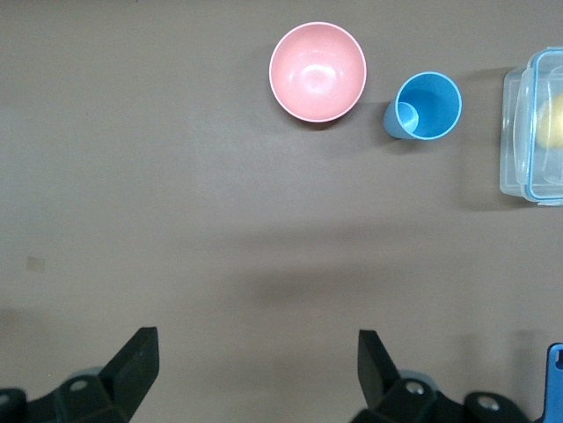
- is the point at (x=274, y=189) further away than 120 centimetres from cam
- No
- the depth at the point at (x=390, y=241)? A rough figure will do. Say it as you would aloud.
- Fifty-five centimetres
- Compute the depth of the point at (x=235, y=106) in camera coordinates. A rough figure will do. Say it as you would aloud.
- Fifty-three centimetres
- So how far is the point at (x=303, y=383) from the point at (x=129, y=147)? A rough figure will do. Say it as you would aloud.
- Forty-eight centimetres
- depth from camera for the point at (x=129, y=147)
A rough figure will do. Say it as you would aloud.
- Fifty-four centimetres
- Measure how far the point at (x=274, y=189) and the point at (x=390, y=241) are from each other. A rough figure will do. Say it as you would aloud.
- Twenty centimetres
- Give me the depth of the point at (x=279, y=358). A rough figure will do. Say it as you would aloud.
- Fifty-seven centimetres
- How far apart, point to point, are the point at (x=279, y=358) and the point at (x=235, y=106)? A rough figure will do. Say it as you would aloud.
- Forty-two centimetres
